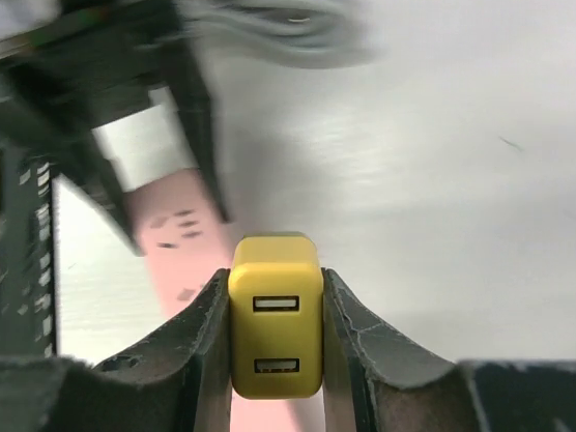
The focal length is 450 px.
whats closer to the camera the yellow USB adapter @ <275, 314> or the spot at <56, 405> The spot at <56, 405>.
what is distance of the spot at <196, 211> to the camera 9.4 in.
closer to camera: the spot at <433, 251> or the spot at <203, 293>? The spot at <203, 293>.
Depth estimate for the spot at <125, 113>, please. 9.9 in.
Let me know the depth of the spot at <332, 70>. 11.2 in.
